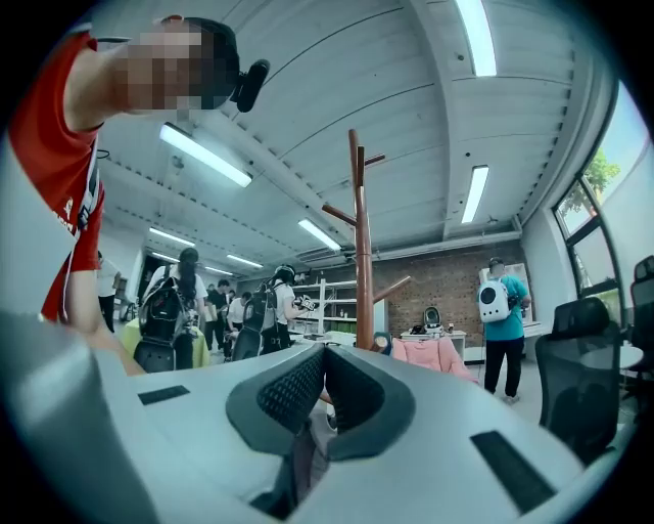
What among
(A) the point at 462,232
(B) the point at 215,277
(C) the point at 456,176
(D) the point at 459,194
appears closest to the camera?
(C) the point at 456,176

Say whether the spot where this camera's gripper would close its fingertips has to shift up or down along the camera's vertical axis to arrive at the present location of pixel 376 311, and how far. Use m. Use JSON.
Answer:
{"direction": "down", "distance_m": 0.948}

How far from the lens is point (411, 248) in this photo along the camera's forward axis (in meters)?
3.201

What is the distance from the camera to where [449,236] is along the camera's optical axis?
303.3 centimetres

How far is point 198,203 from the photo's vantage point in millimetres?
2351

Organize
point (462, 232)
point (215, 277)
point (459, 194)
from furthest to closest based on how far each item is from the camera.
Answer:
point (215, 277), point (462, 232), point (459, 194)

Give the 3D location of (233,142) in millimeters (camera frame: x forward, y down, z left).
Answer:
(1307, -1345, 1046)

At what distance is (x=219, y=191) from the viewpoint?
215.3 centimetres

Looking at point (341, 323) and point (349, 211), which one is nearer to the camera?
point (349, 211)

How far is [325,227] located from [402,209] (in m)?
1.554

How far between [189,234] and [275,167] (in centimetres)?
368.5

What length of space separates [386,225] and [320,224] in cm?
137.3

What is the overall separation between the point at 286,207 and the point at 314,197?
24.21 inches

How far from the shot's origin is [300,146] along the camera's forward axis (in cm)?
154.6

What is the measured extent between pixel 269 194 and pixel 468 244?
13.153 ft

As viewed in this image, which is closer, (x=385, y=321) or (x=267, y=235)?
(x=385, y=321)

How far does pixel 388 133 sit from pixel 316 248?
10.390 ft

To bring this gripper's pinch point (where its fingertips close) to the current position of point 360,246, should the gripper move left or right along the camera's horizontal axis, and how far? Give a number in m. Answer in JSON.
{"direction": "right", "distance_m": 0.074}

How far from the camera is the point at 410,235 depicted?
331.5 cm

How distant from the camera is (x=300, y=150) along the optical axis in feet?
5.254

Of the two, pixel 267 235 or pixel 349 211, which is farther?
pixel 267 235

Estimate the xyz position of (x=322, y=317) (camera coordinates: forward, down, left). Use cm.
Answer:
(360.1, 130.9, 11.8)

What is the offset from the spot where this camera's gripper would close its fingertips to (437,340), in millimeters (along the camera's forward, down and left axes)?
(1239, 768, -1188)

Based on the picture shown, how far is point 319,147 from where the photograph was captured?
1.560 m

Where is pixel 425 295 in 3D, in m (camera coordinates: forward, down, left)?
(3.075, 0.710, -2.190)

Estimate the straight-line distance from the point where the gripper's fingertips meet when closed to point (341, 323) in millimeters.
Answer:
3829

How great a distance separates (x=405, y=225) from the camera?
9.695ft
